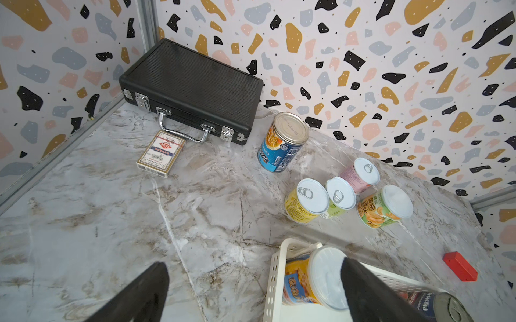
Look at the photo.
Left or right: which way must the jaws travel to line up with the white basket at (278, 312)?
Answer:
right
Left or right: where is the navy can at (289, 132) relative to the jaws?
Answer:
right
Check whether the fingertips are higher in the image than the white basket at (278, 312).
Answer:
yes
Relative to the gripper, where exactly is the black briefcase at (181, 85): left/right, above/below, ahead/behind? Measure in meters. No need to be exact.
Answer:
0.17 left, 0.06 up, 0.39 forward
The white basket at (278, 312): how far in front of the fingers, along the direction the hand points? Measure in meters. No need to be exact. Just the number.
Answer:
0.07
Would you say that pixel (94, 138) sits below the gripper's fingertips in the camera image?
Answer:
no
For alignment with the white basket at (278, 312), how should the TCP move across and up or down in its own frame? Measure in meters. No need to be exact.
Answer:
0.03 right, 0.18 down
